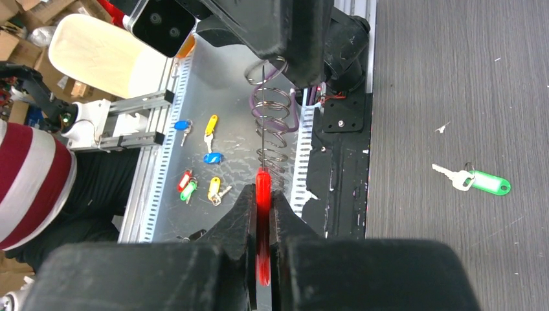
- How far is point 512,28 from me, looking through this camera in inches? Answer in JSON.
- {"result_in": 15.4}
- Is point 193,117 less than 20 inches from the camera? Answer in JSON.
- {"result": false}
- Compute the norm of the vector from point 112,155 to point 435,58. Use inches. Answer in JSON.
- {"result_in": 35.1}
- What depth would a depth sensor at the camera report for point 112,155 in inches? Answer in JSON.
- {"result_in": 34.6}
